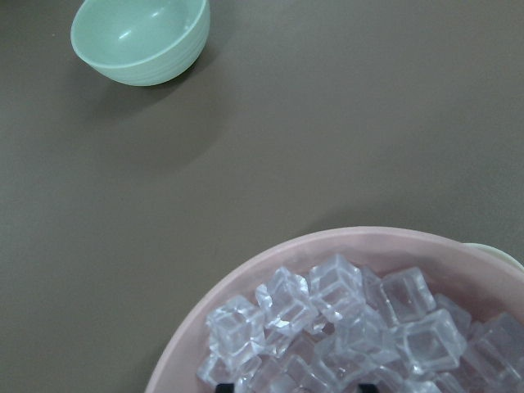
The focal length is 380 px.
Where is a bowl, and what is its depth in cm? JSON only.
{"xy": [141, 42], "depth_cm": 40.1}
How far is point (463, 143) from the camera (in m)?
0.288
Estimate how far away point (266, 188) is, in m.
0.308
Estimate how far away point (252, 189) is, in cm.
31.0
